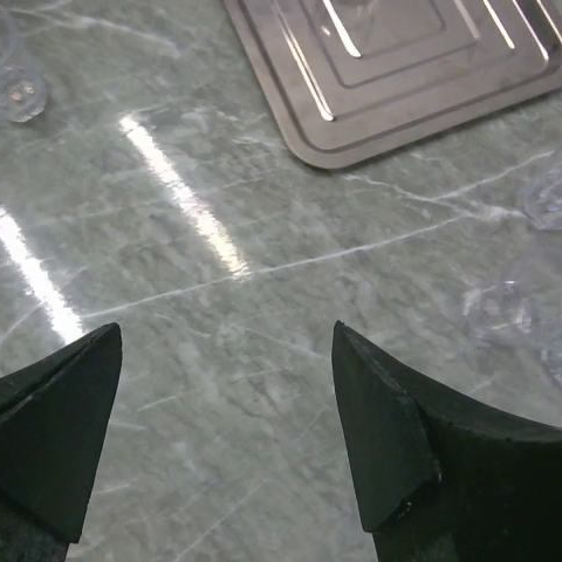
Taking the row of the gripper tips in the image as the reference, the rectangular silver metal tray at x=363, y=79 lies above it.
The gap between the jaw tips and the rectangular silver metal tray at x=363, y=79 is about 320 millimetres.
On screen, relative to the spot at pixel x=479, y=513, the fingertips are higher.
